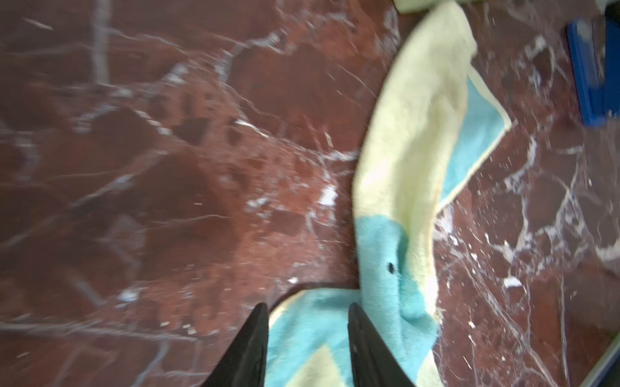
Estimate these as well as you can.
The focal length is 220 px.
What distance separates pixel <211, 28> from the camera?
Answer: roughly 19.6 centimetres
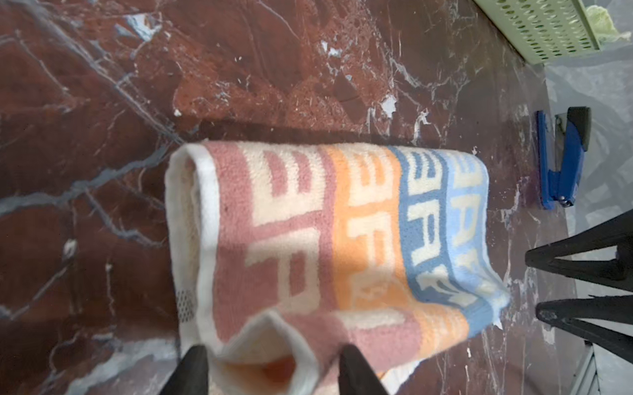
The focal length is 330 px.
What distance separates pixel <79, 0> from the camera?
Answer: roughly 10.1 centimetres
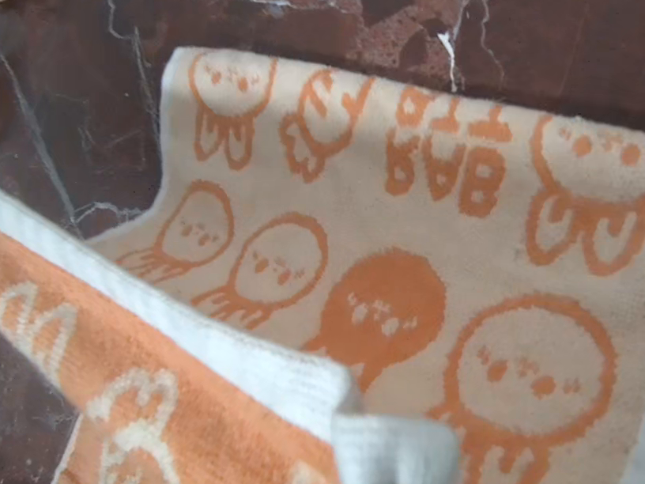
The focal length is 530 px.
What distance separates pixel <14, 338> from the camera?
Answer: roughly 19.5 centimetres
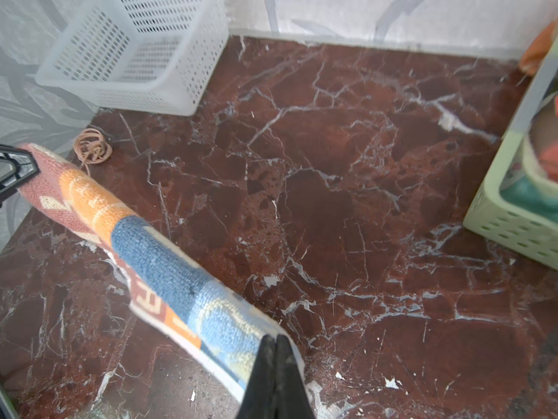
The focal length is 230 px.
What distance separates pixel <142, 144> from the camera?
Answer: roughly 45.6 centimetres
